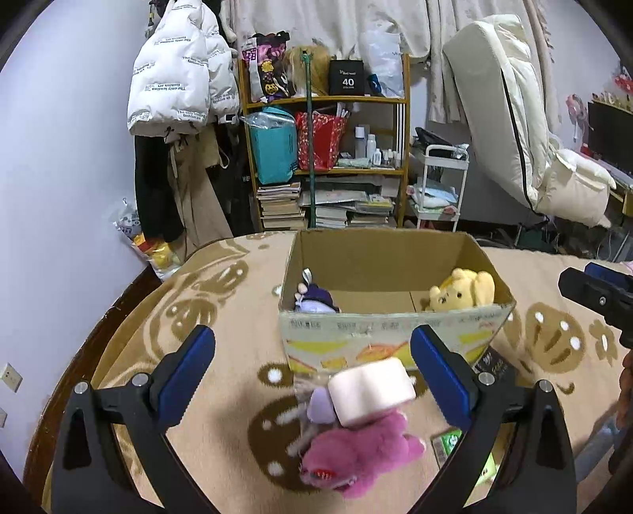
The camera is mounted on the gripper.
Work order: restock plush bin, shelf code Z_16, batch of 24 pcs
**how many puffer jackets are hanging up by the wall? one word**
One

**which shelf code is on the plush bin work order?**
Shelf code Z_16

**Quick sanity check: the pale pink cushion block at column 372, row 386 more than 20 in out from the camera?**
No.

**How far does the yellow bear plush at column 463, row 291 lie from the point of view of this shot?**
9.7 in.

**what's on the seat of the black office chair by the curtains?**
The chair there is white, not black.

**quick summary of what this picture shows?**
Black-and-blue grippers over a beige patterned blanket with an open box and soft toys on it, in a cluttered room with a shelf, a white chair and hanging clothes.

